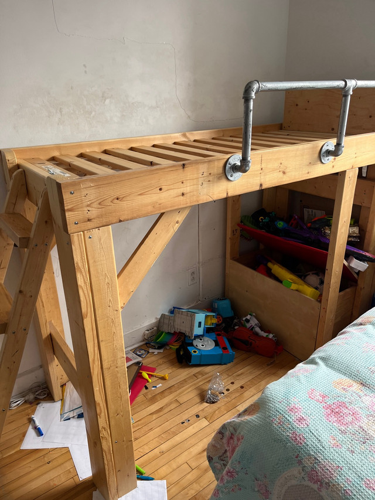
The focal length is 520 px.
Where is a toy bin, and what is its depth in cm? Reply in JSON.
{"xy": [282, 306], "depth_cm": 279.8}
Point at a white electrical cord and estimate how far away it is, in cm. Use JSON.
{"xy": [29, 395], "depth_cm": 256.7}
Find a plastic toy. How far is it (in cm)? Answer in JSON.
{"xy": [197, 336], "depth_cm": 288.5}
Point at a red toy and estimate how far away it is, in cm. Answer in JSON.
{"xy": [253, 342], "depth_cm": 282.3}
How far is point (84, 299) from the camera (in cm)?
181.9
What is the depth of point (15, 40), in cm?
214.9
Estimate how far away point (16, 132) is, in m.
2.238
